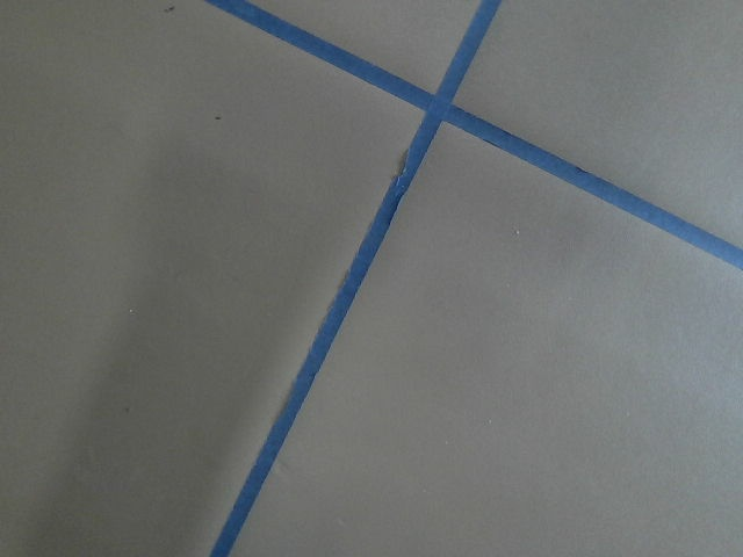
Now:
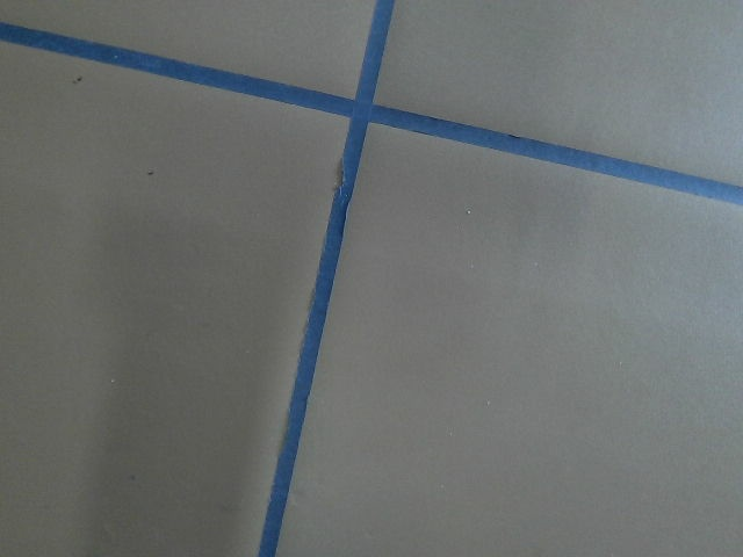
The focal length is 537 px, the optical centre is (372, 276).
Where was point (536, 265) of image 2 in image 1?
[570, 299]
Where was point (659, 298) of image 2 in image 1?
[681, 362]
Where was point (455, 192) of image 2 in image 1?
[509, 209]
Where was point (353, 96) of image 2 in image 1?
[434, 92]
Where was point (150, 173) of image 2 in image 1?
[217, 118]
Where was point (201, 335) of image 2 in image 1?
[228, 288]
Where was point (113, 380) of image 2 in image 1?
[132, 310]
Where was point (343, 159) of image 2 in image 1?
[408, 150]
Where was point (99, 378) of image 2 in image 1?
[118, 305]
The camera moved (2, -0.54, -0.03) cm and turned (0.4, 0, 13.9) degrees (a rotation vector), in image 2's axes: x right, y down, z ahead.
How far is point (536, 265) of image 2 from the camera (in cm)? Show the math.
In image 1: (570, 299)
Lens distortion: small
Without the rotation = (570, 299) rotated by (-0.4, 0, -13.9) degrees = (570, 254)
Shift in x = 570 - 536 = 34 px
Pixels from centre = 570 - 372 = 198 px
Depth = (focal length · move right - pixels from centre · move ahead) / shift = (537 · 2 - 198 · (-0.03)) / 34 = (1074 - (-5.94)) / 34 = 1079.94 / 34 = 31.8 cm
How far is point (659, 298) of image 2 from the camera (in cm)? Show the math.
In image 1: (681, 362)
Lens distortion: small
Without the rotation = (681, 362) rotated by (-0.4, 0, -13.9) degrees = (693, 289)
Shift in x = 693 - 659 = 34 px
Pixels from centre = 693 - 372 = 321 px
Depth = (focal length · move right - pixels from centre · move ahead) / shift = (537 · 2 - 321 · (-0.03)) / 34 = (1074 - (-9.63)) / 34 = 1083.63 / 34 = 31.9 cm
